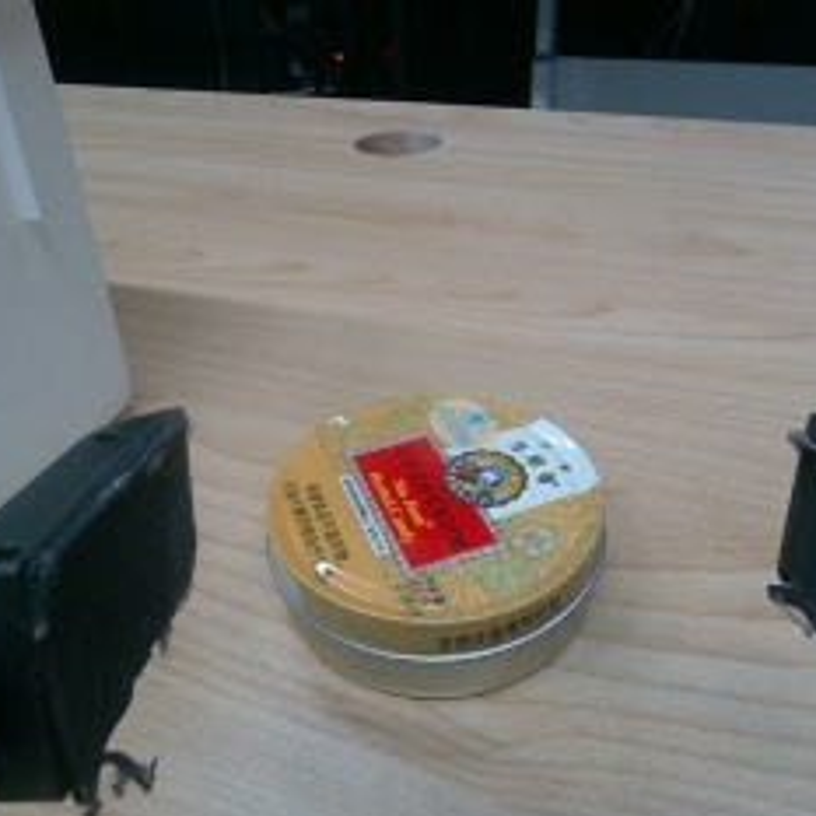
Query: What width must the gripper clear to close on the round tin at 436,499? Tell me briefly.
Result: In reality, the round tin at 436,499 is 6.5 centimeters wide.
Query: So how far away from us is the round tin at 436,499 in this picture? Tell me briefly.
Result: In camera coordinates, the round tin at 436,499 has a depth of 16.1 centimeters.
